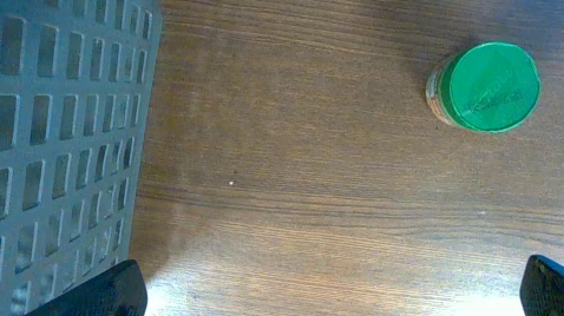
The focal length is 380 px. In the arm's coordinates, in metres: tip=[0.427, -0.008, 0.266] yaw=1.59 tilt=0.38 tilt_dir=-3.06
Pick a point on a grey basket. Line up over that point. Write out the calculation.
Grey basket: pixel (60, 18)
Spot straight below the gripper: (342, 157)
Gap right in the image ≈ -0.155 m
Gap up in the image ≈ 0.093 m
Image right, in the arm's axes = (cos(yaw), sin(yaw)) = (cos(1.59), sin(1.59)) = (-0.019, 1.000)
Image up, in the arm's axes = (-sin(yaw), cos(yaw)) = (-1.000, -0.019)
Move = gap right × image right + gap up × image up = -0.155 × (-0.019, 1.000) + 0.093 × (-1.000, -0.019) = (-0.090, -0.157) m
New position = tip + move = (0.427, -0.008) + (-0.090, -0.157) = (0.337, -0.165) m
Length of the move = √((-0.090)² + (-0.157)²) = 0.181 m
Lined up to begin with (within 0.02 m)? 0.181 ≥ 0.02, so no
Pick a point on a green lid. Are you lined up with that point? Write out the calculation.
Green lid: pixel (491, 78)
Spot straight below the gripper: (342, 157)
Gap right in the image ≈ 0.107 m
Gap up in the image ≈ 0.068 m
Image right, in the arm's axes = (cos(yaw), sin(yaw)) = (cos(1.59), sin(1.59)) = (-0.019, 1.000)
Image up, in the arm's axes = (-sin(yaw), cos(yaw)) = (-1.000, -0.019)
Move = gap right × image right + gap up × image up = 0.107 × (-0.019, 1.000) + 0.068 × (-1.000, -0.019) = (-0.070, 0.106) m
New position = tip + move = (0.427, -0.008) + (-0.070, 0.106) = (0.357, 0.098) m
Length of the move = √((-0.070)² + 0.106²) = 0.127 m
Lined up (within 0.02 m)? 0.127 ≥ 0.02, so no
